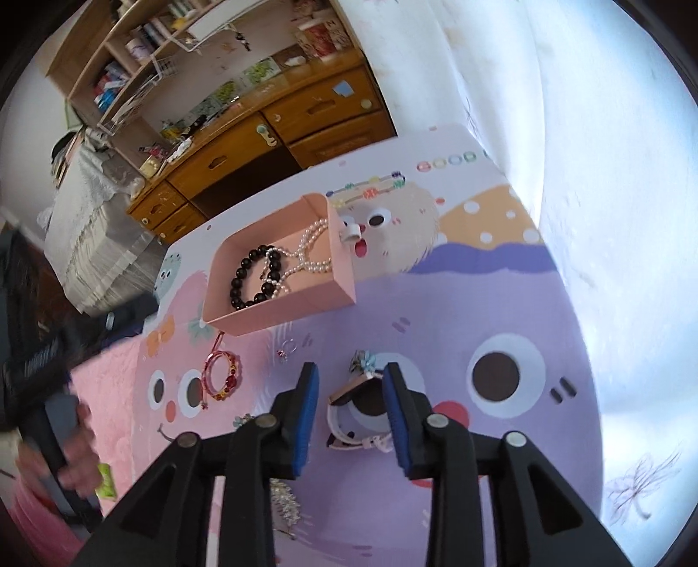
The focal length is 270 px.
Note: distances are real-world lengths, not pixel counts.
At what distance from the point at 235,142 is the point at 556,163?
2.932 feet

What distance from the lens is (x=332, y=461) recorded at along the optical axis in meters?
0.20

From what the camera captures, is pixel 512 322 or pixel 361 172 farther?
pixel 361 172

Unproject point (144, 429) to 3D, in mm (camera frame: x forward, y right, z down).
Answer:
(316, -351, 222)

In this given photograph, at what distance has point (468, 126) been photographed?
11.95 inches

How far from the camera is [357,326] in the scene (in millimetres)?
248

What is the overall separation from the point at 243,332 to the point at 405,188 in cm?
26.0

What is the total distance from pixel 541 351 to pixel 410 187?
23.3 centimetres

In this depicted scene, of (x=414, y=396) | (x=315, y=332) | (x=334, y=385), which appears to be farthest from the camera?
(x=315, y=332)

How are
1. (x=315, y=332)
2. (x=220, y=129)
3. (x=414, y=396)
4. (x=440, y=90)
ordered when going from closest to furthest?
1. (x=414, y=396)
2. (x=315, y=332)
3. (x=440, y=90)
4. (x=220, y=129)

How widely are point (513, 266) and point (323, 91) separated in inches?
28.17

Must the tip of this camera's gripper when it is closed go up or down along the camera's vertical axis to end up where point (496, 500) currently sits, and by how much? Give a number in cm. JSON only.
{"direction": "down", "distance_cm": 2.1}

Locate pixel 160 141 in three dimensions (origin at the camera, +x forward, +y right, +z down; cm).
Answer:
(98.3, -102.2, -85.5)

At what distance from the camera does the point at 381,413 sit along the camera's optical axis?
0.672 ft

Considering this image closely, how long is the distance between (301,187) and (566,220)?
1.182ft

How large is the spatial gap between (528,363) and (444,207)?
0.18 metres

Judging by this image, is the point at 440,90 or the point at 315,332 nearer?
the point at 315,332

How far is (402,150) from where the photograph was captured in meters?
0.34

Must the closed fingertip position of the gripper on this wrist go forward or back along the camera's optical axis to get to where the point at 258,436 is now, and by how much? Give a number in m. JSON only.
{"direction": "back", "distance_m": 0.062}

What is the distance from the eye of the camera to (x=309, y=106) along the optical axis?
633 millimetres

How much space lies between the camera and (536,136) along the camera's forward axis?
140 millimetres

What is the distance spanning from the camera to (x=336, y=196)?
344 mm

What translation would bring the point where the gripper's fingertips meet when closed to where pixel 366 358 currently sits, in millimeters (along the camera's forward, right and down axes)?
(96, 13, 13)

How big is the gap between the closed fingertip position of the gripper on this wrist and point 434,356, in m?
0.10

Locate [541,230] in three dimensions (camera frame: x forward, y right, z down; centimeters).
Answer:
(20.7, 18.7, -6.8)

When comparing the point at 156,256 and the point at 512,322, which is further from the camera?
the point at 156,256

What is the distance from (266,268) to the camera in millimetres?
327
